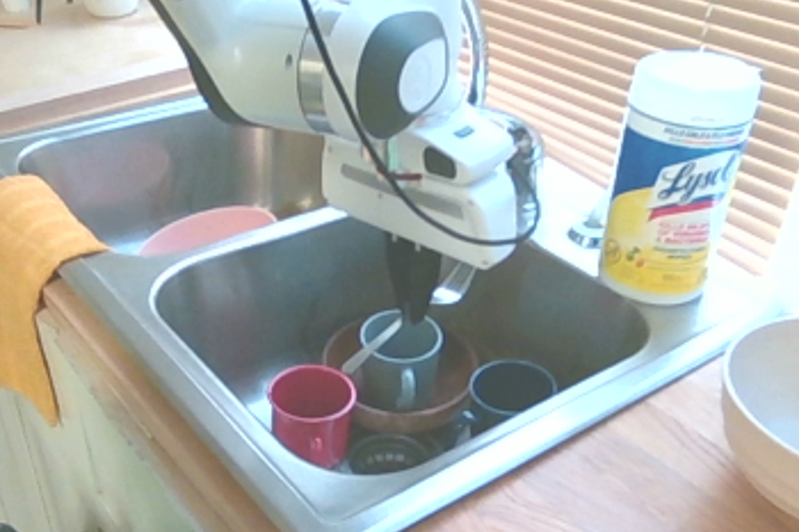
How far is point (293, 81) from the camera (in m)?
0.626
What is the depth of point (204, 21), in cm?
61.5
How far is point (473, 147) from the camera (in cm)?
71.0
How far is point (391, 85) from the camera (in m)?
0.609
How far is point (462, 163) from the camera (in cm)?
69.7
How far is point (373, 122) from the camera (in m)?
0.621
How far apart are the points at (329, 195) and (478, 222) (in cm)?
18.5
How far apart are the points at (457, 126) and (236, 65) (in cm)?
18.8
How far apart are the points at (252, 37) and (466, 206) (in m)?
0.211
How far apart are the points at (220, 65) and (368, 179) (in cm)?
20.1
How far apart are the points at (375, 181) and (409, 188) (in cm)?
4.2
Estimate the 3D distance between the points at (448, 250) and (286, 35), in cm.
23.4
